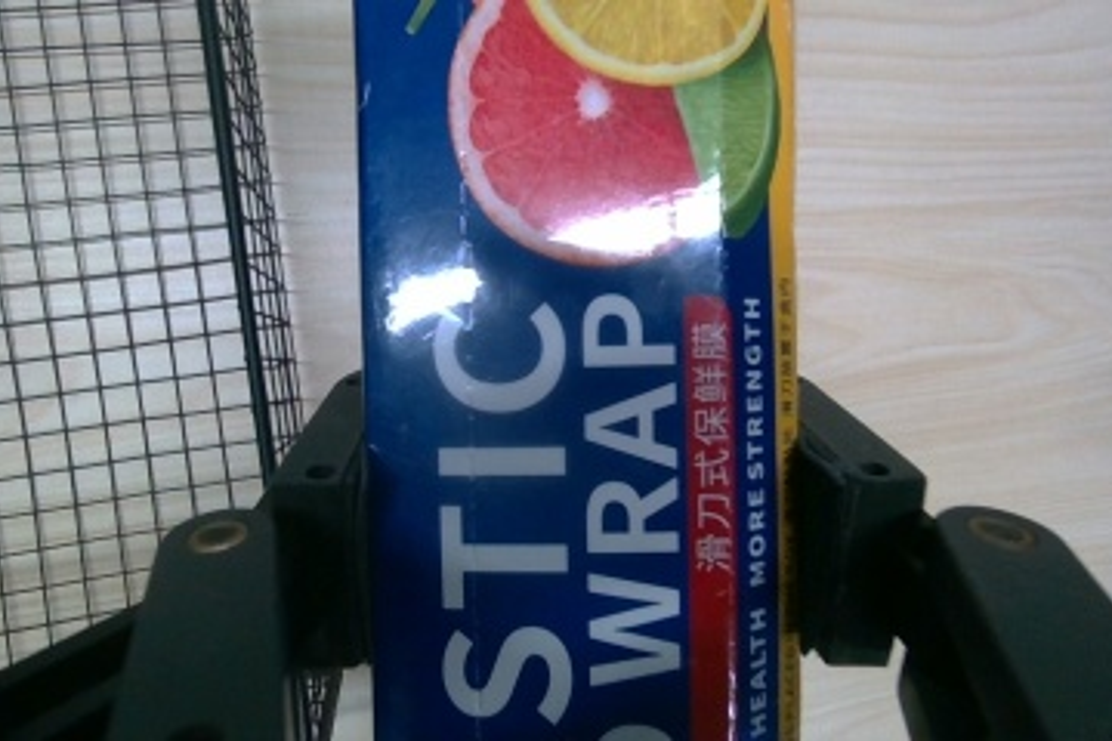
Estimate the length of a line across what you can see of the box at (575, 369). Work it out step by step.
Real span ~ 4.7 cm
Edge pixels: (366, 372), (792, 367)
Span in pixels = sqrt((792 - 366)**2 + (372 - 367)**2) = 426 px
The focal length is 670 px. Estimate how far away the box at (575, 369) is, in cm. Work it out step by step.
Depth = focal length * real span / span in pixels = 670 * 4.7 / 426 = 7.4 cm
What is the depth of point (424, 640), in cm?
7.4
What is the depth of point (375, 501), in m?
0.075
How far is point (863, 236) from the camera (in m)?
0.278
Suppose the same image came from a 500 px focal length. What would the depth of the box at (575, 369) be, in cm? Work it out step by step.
Depth = focal length * real span / span in pixels = 500 * 4.7 / 426 = 5.5 cm
